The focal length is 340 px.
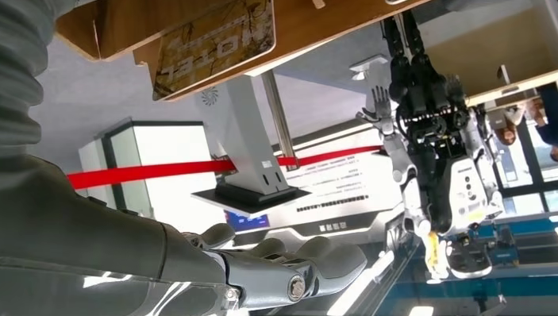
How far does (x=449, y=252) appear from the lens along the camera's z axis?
1908 millimetres

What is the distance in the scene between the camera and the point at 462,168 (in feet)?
6.040

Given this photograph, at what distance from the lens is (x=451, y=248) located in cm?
190.8

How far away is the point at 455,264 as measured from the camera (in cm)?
190.7

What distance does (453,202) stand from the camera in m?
1.808
